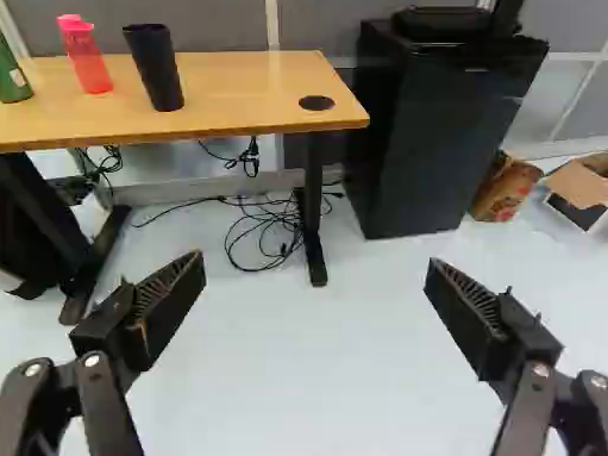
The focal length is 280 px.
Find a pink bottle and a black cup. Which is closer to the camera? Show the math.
Pink bottle: at (80, 43), depth ≈ 67.2 cm
Black cup: at (149, 39), depth ≈ 56.4 cm
Compare the depths: 56.4 < 67.2
Closer: black cup
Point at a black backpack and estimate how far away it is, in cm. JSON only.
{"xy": [0, 232], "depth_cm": 90.2}
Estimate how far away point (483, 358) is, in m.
0.123
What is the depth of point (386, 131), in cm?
98.9
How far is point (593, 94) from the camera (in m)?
1.654
